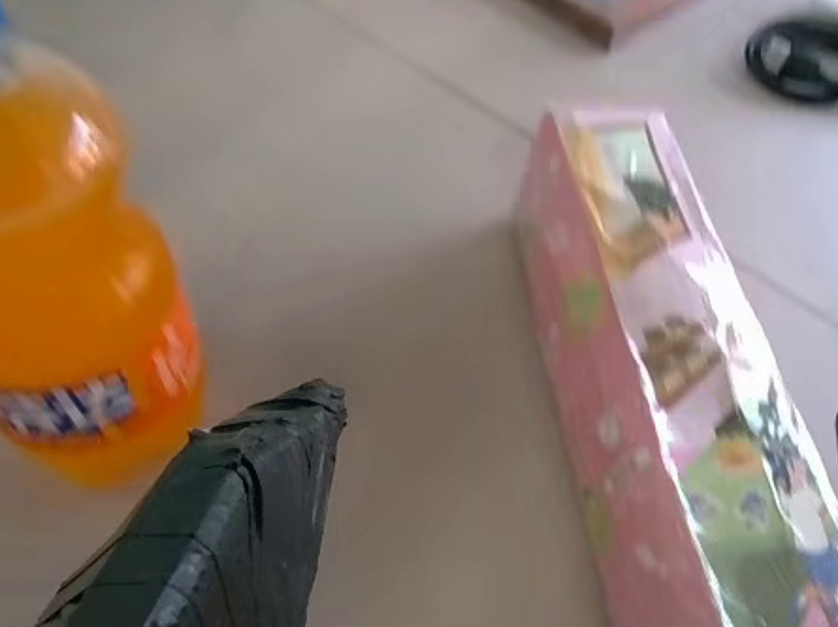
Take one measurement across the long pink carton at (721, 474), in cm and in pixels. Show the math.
True size ≈ 7.3 cm
Edge pixels: (589, 533), (811, 435)
Size in the image = √((811 - 589)² + (533 - 435)²) = 243 px
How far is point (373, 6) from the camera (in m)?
0.40
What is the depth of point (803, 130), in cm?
39.6
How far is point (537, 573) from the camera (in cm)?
23.0
